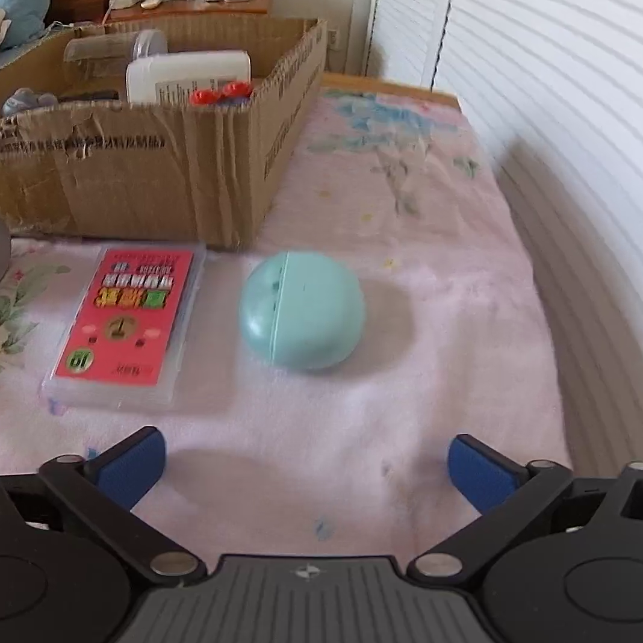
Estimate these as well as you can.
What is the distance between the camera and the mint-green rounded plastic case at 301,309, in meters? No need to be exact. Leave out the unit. 0.17
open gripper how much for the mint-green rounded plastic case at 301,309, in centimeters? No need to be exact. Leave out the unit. 5
